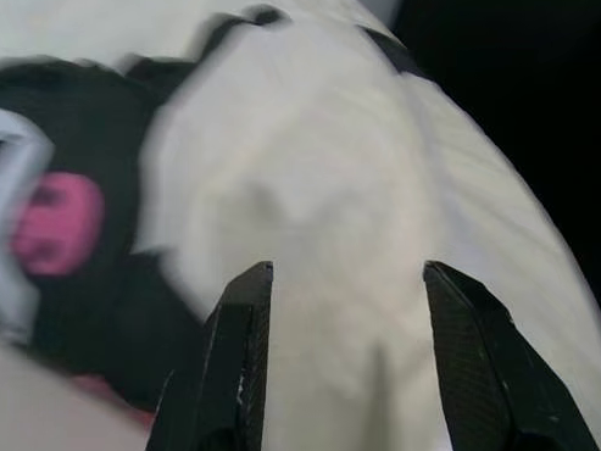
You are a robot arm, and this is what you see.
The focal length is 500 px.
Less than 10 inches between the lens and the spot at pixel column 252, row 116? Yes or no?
yes
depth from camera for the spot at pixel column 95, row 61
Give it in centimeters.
roughly 21.2 centimeters
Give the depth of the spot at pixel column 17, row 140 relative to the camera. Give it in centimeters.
roughly 19.2 centimeters
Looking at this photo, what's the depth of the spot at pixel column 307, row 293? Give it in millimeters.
roughly 153 millimeters
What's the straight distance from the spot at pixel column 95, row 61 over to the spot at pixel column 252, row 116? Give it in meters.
roughly 0.081 meters
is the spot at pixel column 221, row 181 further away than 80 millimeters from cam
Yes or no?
yes
